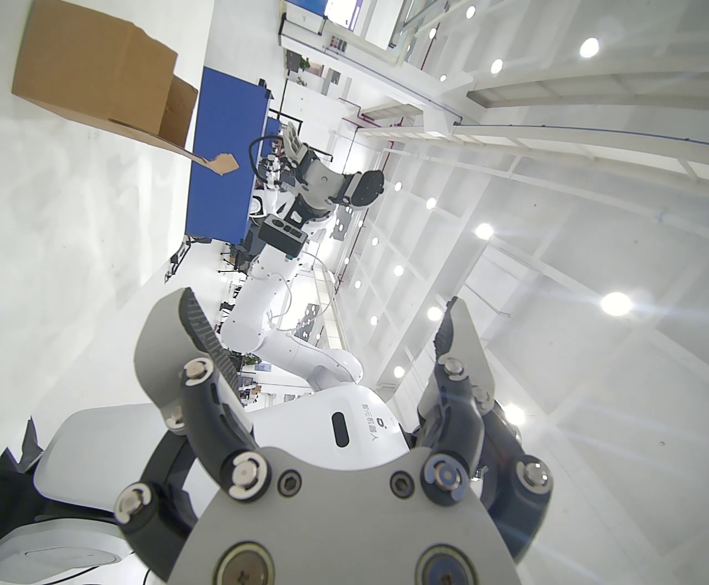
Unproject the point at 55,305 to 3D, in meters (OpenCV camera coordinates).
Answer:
(-0.337, 0.007, 0.285)

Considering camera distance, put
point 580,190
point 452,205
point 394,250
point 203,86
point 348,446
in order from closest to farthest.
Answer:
point 348,446
point 203,86
point 580,190
point 452,205
point 394,250

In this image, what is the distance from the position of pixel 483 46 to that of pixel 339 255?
6.186 m

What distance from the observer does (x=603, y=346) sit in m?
3.158

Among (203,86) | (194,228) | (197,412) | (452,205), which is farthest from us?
(452,205)

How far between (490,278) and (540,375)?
1806mm

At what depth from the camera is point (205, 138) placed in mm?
953

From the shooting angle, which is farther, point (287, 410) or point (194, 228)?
point (194, 228)

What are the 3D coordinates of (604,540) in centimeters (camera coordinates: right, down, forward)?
(300.5, 279.7, 261.7)

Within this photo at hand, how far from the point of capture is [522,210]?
444.0 centimetres

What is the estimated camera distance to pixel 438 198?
6226 mm

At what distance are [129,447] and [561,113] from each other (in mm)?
5879

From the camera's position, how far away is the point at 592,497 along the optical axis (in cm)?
286.7

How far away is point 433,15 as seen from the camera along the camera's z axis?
189.14 inches

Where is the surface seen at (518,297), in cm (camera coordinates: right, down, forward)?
(280.5, -3.8, 422.9)

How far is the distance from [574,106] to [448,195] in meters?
2.658

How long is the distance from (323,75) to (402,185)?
3.603m

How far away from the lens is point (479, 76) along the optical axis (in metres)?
4.790

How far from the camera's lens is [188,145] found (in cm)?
59.1

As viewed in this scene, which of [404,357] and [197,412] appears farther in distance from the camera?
[404,357]

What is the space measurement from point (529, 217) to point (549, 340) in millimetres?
2050

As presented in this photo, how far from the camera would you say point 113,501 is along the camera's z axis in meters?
0.339
